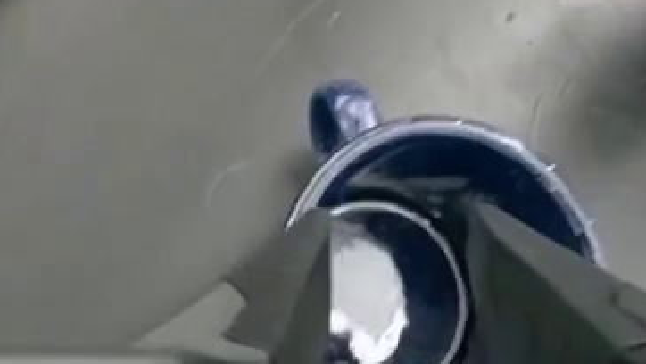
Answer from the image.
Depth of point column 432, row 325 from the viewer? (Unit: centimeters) 22.4 cm.
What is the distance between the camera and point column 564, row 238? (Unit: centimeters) 17.8 cm.
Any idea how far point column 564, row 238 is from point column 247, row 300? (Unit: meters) 0.137 m.
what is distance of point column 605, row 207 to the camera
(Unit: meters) 0.279 m.
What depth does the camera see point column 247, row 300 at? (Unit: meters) 0.070 m.
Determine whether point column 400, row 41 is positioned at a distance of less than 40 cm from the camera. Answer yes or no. Yes.
